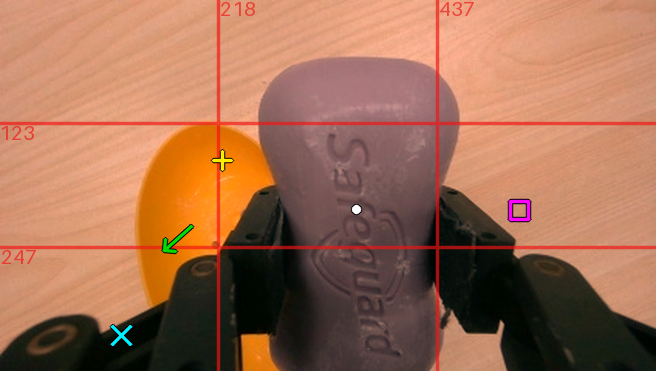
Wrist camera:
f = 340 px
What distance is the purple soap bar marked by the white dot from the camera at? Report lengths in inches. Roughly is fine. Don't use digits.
three inches

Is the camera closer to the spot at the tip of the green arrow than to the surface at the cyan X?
no

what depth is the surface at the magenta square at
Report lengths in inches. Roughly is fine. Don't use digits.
eight inches

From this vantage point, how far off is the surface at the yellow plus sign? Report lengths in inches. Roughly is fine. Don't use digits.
six inches

